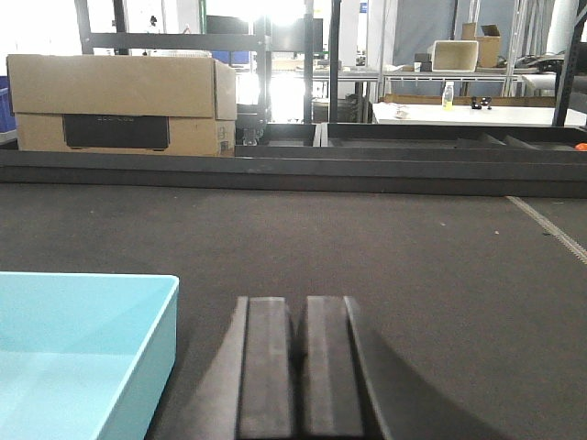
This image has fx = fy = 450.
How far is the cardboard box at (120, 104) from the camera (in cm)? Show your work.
Physical size ≈ 21.1 cm
Endpoints: (120, 152), (122, 56)
Size in pixels = √((122 − 120)² + (152 − 56)²) = 96 px
Depth = focal length × physical size ÷ size in pixels = 450 × 21.1 ÷ 96 = 98.9 cm
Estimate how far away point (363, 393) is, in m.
0.079
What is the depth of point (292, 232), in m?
0.812
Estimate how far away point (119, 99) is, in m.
0.997
